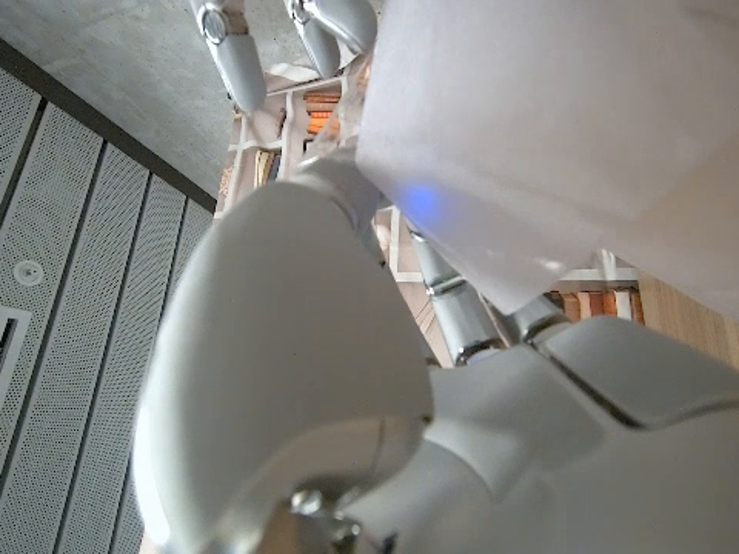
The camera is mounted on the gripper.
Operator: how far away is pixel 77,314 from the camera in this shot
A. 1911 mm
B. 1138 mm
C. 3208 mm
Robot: B.
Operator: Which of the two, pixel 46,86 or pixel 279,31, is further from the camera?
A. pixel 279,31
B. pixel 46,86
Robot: B.
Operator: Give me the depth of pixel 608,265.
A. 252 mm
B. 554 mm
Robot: B.
